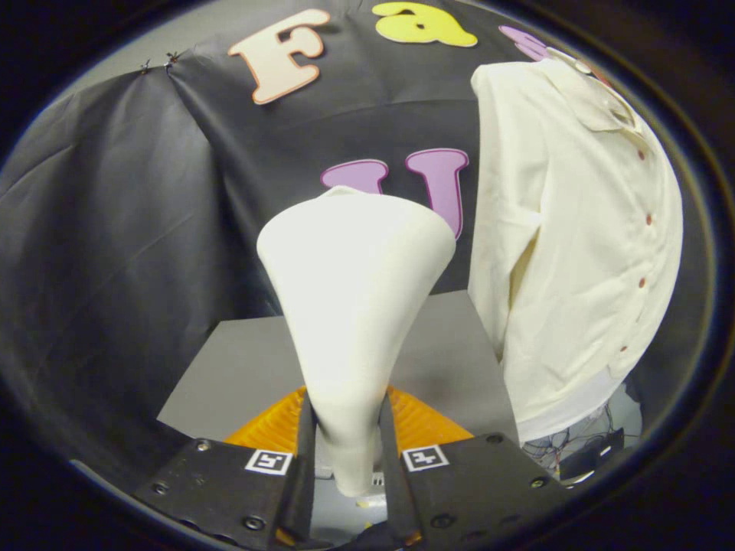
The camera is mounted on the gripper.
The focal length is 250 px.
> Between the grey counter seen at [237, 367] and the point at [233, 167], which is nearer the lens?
the grey counter seen at [237, 367]
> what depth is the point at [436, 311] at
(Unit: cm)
36.6cm
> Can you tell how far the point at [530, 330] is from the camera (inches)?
9.4in
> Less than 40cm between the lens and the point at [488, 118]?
yes
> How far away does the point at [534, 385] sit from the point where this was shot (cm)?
27.0cm
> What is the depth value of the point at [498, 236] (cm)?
23.2cm
